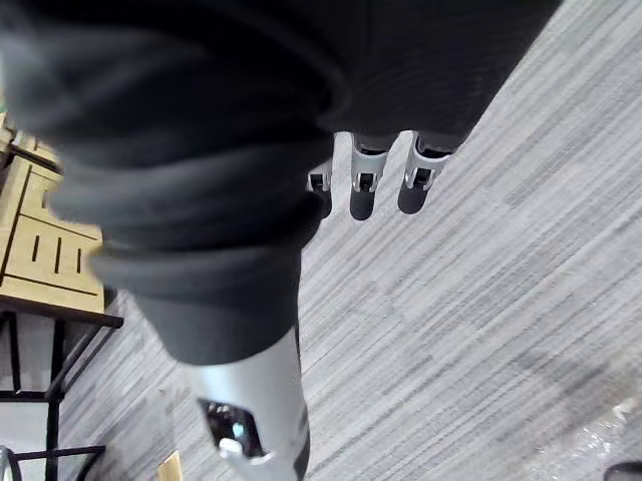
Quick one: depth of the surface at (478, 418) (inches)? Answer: That's 21.5 in.
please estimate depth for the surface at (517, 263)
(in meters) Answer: The surface at (517, 263) sits about 0.574 m away.
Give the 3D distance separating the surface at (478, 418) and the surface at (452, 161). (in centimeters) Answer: Around 53.0 cm.
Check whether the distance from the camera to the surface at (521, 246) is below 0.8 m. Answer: yes
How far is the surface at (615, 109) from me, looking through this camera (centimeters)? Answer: Approximately 54.2 cm.
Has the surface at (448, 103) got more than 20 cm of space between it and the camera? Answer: no
